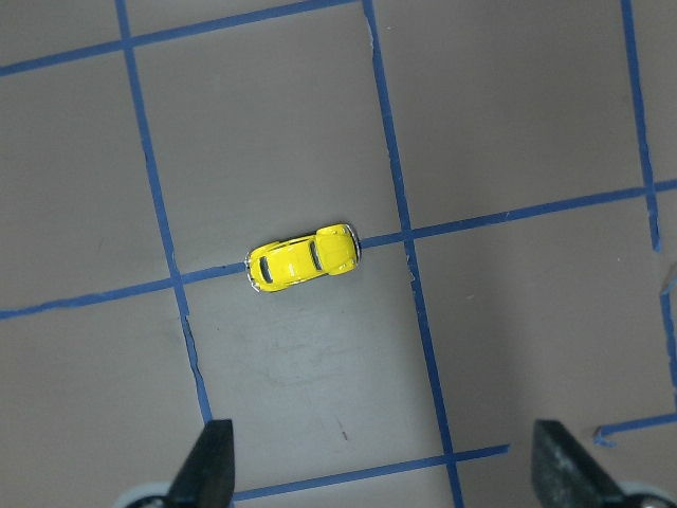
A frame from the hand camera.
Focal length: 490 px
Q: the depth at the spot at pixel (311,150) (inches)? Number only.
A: 19.2
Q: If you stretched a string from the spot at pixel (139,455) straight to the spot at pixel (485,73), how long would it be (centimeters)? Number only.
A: 53.0
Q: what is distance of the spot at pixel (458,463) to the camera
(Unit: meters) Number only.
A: 0.515
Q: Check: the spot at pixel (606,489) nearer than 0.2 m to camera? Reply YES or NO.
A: YES
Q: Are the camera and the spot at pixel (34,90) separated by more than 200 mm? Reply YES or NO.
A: YES
